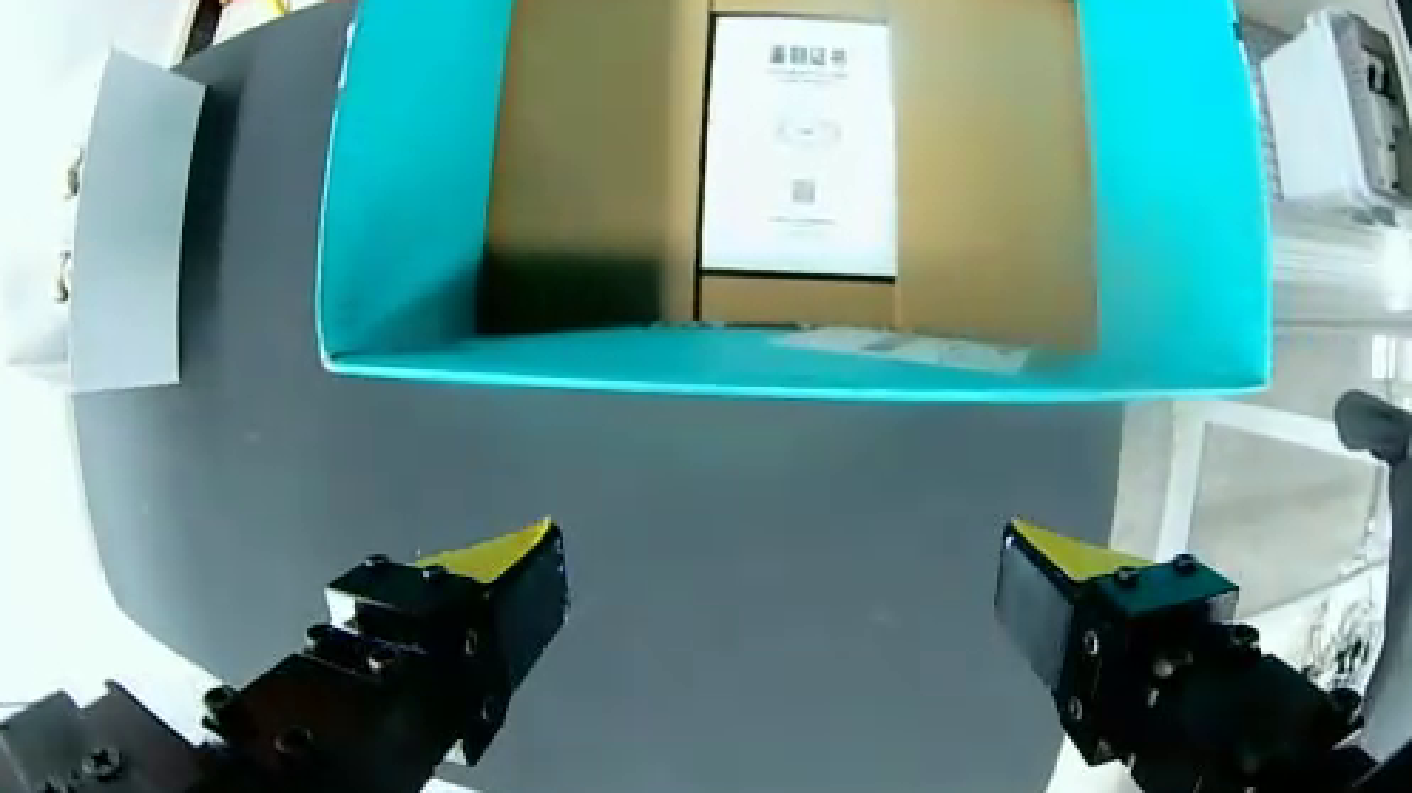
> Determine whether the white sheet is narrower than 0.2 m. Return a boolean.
true
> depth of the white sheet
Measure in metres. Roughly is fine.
0.35 m
